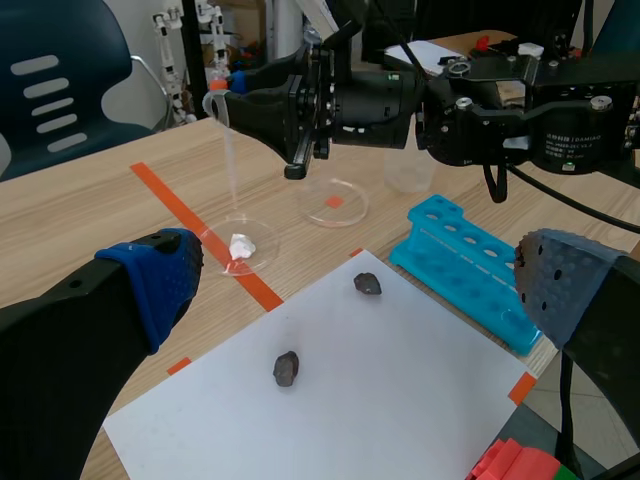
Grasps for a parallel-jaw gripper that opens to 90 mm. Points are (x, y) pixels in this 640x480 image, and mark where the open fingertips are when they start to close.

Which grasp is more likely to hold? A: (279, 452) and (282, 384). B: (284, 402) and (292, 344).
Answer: B

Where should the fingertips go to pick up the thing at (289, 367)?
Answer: [[262, 369], [310, 373]]

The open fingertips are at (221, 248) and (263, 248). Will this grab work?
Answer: Yes

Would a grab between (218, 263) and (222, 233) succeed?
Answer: No

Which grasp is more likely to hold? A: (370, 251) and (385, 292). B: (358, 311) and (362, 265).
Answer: B

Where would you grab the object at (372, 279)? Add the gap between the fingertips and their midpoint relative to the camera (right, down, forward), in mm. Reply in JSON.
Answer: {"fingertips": [[360, 266], [372, 311]], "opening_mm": 60, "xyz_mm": [44, 42, 406]}

